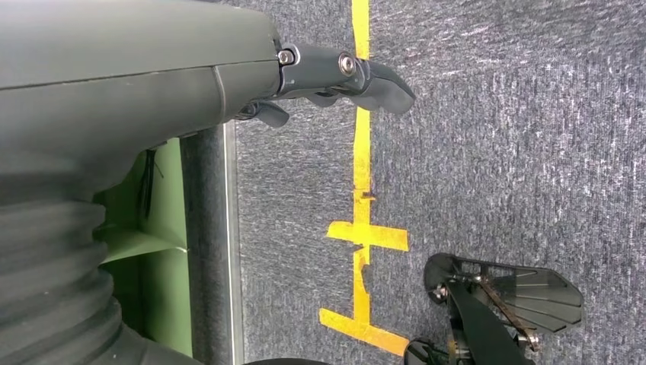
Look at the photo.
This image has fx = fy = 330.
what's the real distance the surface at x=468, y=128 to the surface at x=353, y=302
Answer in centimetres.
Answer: Around 49.0 cm, point to point.
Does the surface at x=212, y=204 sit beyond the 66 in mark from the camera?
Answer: No
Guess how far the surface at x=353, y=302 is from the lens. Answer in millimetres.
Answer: The surface at x=353, y=302 sits about 819 mm away.
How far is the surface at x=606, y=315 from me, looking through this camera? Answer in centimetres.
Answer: Its depth is about 49.1 cm.
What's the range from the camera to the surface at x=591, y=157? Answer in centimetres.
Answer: I'd say 49.1 cm.
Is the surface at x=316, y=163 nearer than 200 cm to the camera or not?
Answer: Yes
